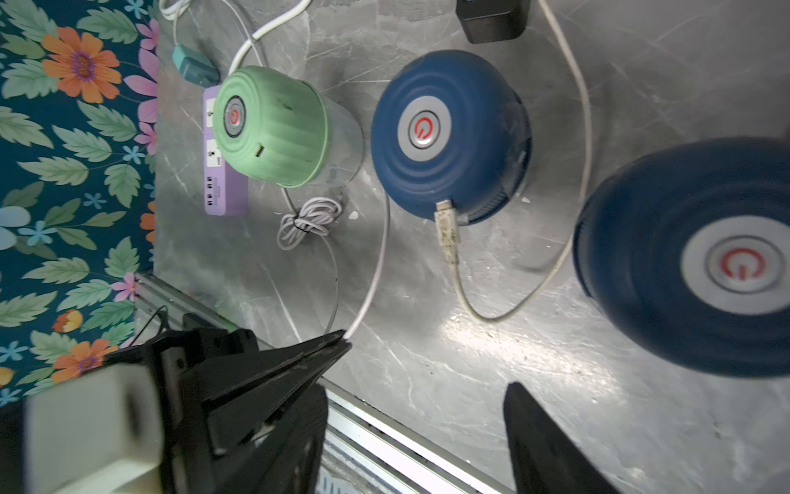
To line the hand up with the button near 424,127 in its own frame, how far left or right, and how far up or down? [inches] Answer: Move the gripper 0.3 in to the right and 2.9 in up.
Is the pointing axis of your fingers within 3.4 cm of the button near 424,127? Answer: nope
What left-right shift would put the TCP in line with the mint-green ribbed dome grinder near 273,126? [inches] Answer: 4.0 in to the left, roughly.
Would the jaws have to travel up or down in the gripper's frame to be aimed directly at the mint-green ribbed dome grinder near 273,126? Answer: Go up.
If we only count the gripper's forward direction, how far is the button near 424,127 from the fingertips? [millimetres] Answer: Roughly 84 mm.
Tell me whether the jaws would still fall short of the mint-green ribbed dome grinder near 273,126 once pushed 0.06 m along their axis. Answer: yep
